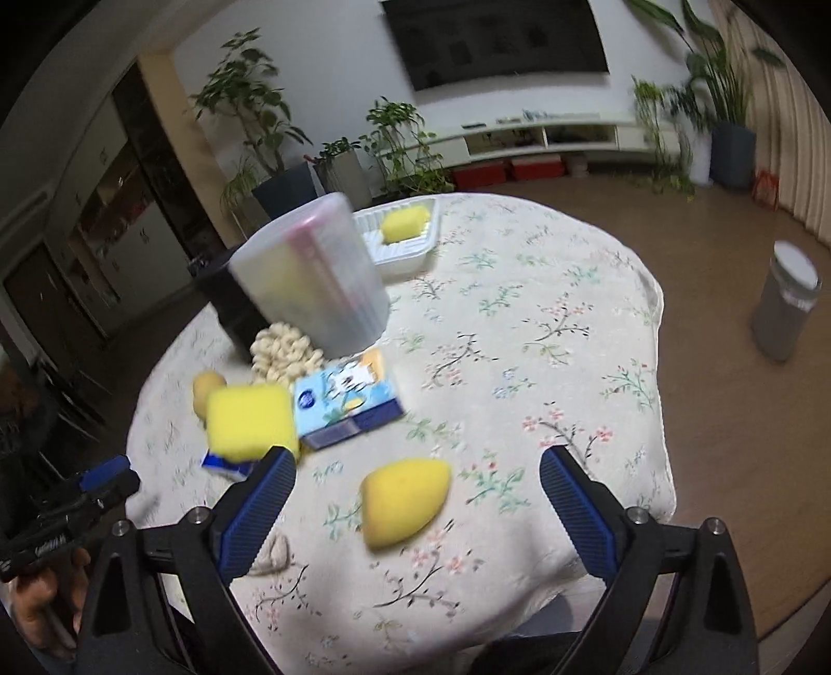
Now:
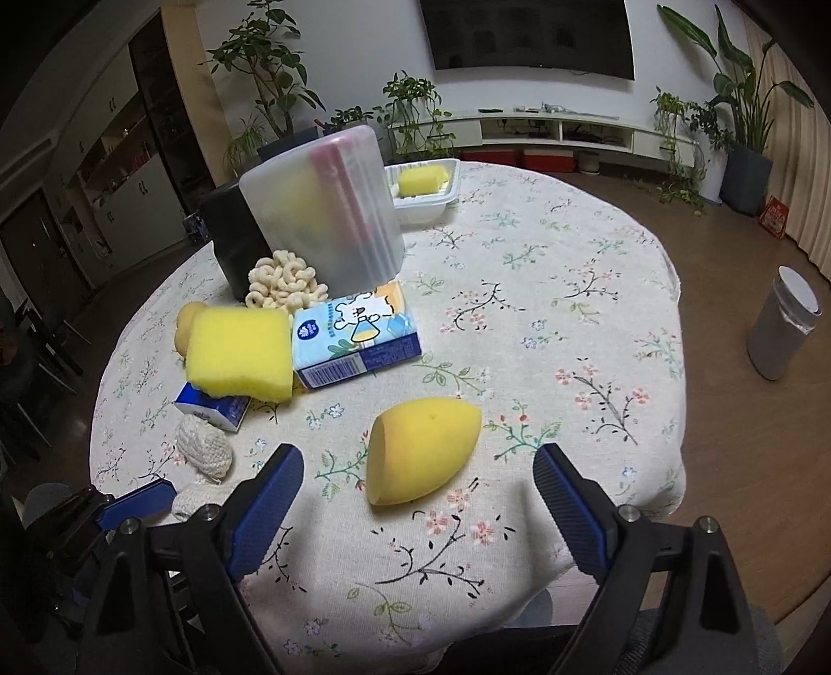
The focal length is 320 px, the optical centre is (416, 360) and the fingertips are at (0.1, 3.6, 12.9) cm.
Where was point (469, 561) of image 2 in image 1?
[447, 588]
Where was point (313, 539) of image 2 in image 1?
[325, 574]
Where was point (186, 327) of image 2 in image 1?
[202, 400]
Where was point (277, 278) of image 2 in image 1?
[276, 350]
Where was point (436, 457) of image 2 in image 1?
[409, 509]
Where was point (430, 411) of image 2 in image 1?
[400, 476]
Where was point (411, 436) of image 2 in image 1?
[387, 494]
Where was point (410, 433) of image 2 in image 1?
[386, 492]
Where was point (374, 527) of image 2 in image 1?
[371, 562]
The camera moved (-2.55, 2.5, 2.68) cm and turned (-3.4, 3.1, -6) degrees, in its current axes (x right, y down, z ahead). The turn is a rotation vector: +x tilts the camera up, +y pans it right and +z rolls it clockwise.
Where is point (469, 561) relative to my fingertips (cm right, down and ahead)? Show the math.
In image 1: (447, 588)
Lens distortion: too large to triangulate
Depth ≈ 11.2 cm
Right of the camera ≈ 2.2 cm
Down from the camera ≈ 8.3 cm
From the fingertips = (right, down, depth) − fingertips = (2.2, 8.3, 11.2) − (0.1, 3.6, 12.9) = (2.1, 4.7, -1.7) cm
Between the fingers? no
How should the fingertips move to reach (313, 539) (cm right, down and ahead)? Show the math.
In image 1: (325, 574)
Lens distortion: too large to triangulate
Depth ≈ 12.7 cm
Right of the camera ≈ -4.8 cm
Down from the camera ≈ 8.4 cm
From the fingertips = (right, down, depth) − fingertips = (-4.8, 8.4, 12.7) − (0.1, 3.6, 12.9) = (-4.9, 4.8, -0.2) cm
Between the fingers? no
